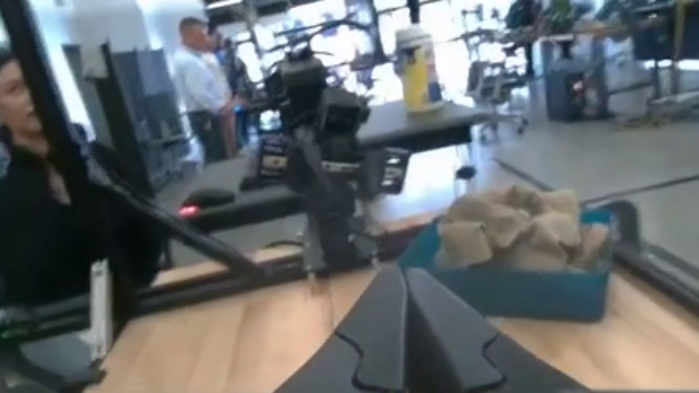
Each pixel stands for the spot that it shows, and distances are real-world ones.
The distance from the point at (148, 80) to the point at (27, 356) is 4.05 m.
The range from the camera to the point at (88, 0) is 4.77 m.
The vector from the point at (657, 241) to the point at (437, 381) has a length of 2.88 m.
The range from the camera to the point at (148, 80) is 4.44 m.
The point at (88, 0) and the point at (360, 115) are 5.12 m apart.
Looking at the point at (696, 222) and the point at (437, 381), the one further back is the point at (696, 222).
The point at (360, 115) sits 0.61 m from the camera.
